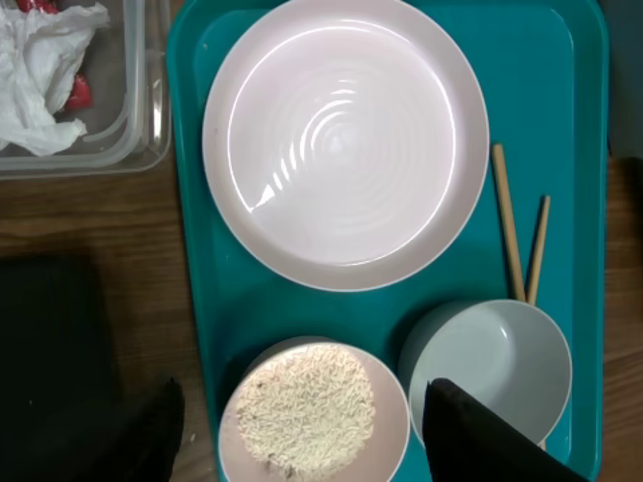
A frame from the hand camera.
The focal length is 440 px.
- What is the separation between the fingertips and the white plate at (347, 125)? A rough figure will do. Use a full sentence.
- The straight-line distance between the gripper tips and the white plate at (347, 125) is 0.22 m.
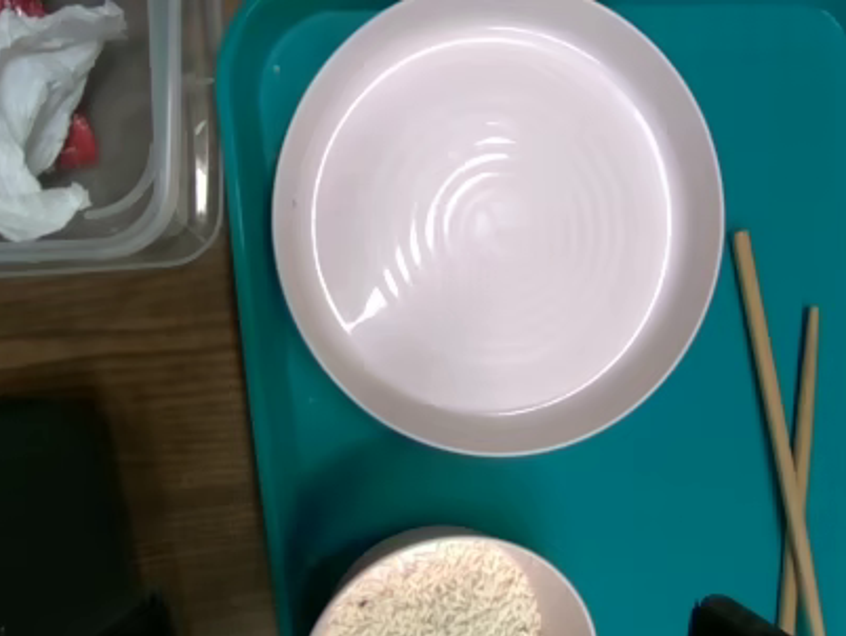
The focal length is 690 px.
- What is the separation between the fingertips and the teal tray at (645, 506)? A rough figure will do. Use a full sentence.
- The straight-line distance between the gripper tips and the teal tray at (645, 506) is 0.25 m.
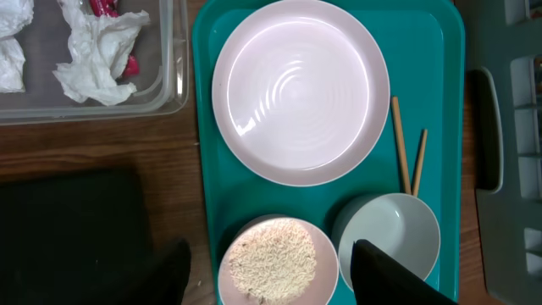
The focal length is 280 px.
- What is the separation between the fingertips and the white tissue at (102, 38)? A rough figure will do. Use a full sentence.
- The straight-line distance between the gripper tips and the white tissue at (102, 38) is 0.21 m.
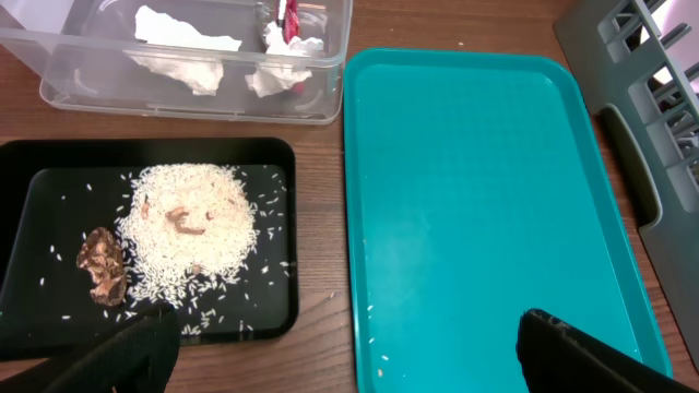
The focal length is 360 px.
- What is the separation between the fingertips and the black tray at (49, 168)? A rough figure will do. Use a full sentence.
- The straight-line distance between the gripper tips and the black tray at (49, 168) is 0.39 m.
